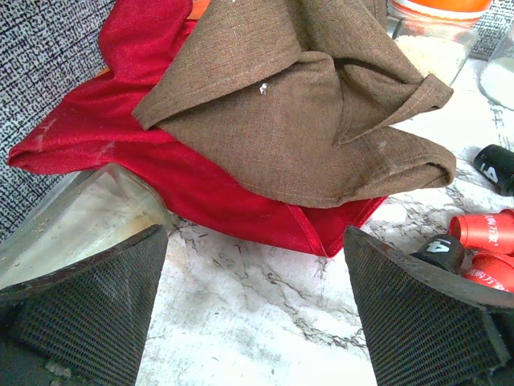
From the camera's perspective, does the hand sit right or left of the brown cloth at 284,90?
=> Left.
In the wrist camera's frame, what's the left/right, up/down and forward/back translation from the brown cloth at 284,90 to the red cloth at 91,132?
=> Left 15.2cm, then down 3.0cm, then forward 0.9cm.
